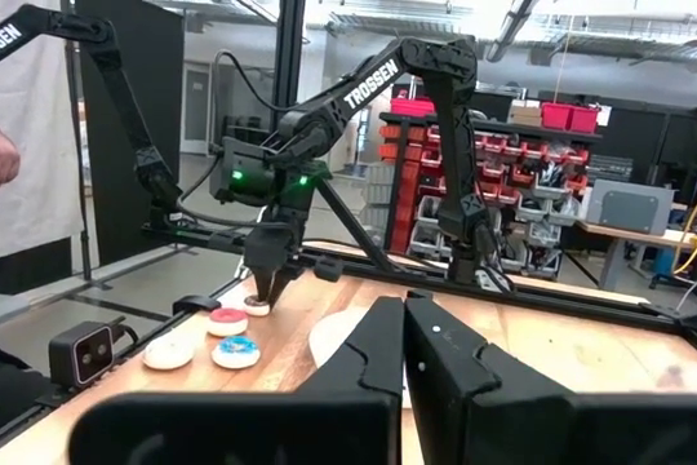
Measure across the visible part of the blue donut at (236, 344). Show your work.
Actual size: about 3.8 cm
Opposite edges: (218, 344), (254, 344)
Size in the image = 254 - 218 = 36 px
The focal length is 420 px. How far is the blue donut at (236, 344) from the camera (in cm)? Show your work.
Distance = focal length * actual size / size in the image = 420 * 3.8 / 36 = 44.3 cm
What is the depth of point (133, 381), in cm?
39.7
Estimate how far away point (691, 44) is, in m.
3.799
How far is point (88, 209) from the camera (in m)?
2.438
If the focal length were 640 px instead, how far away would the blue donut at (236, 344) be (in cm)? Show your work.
Distance = focal length * actual size / size in the image = 640 * 3.8 / 36 = 67.6 cm
